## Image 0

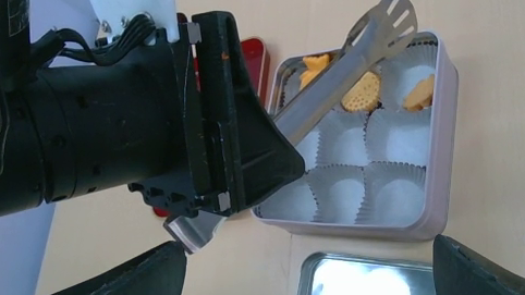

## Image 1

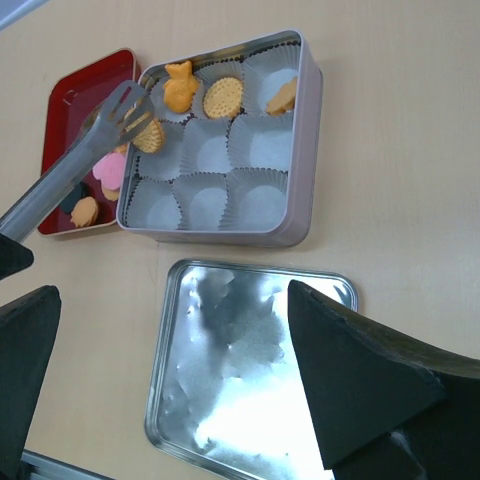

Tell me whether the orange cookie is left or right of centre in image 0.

right

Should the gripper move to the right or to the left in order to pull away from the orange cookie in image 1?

right

